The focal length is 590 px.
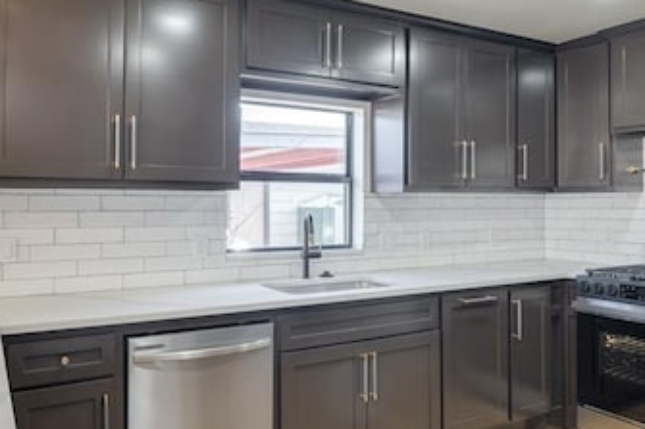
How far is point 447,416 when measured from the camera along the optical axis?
3323 mm

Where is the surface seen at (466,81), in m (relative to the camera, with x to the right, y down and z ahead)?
(0.92, -0.86, 3.81)

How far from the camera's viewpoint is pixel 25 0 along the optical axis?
7.71 feet

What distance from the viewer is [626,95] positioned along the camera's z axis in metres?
3.80

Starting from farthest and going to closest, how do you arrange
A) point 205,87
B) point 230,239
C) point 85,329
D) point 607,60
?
1. point 607,60
2. point 230,239
3. point 205,87
4. point 85,329

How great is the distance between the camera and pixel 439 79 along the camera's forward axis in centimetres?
369

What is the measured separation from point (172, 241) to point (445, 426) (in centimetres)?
178

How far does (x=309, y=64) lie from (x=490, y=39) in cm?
147

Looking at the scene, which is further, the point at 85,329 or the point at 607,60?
the point at 607,60

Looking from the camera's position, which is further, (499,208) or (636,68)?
(499,208)

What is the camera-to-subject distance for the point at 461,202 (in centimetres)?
424

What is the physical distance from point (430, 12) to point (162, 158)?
1.86 m

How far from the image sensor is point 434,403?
3.26m

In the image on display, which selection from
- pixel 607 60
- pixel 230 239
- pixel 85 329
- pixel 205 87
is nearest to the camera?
pixel 85 329

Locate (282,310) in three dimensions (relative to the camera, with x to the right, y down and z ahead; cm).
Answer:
(-19, 44, 273)

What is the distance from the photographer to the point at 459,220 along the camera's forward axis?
4239mm

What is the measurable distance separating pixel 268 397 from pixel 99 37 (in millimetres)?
1773

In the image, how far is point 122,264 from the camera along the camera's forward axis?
113 inches

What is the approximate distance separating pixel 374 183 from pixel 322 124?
1.64ft

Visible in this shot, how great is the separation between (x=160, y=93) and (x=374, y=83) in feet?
4.19

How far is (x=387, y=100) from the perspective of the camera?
12.0ft

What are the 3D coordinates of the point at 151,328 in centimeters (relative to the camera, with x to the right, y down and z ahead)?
(-71, 46, 240)

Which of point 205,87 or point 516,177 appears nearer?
point 205,87
